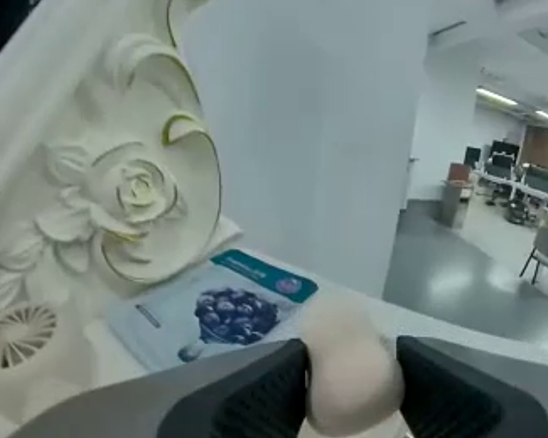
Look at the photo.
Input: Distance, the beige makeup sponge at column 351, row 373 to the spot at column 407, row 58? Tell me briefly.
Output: Roughly 603 mm.
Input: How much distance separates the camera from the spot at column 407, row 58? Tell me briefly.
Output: Somewhere near 444 mm.
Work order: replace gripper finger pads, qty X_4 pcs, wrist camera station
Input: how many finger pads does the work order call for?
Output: X_4 pcs
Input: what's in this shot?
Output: A gripper holds a soft-looking beige object over a white surface with a packet showing dark blue berries, next to a white ornate piece with a carved rose, with an office in the background.
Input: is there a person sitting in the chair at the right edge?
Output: No, it's empty
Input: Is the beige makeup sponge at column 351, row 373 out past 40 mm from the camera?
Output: Yes
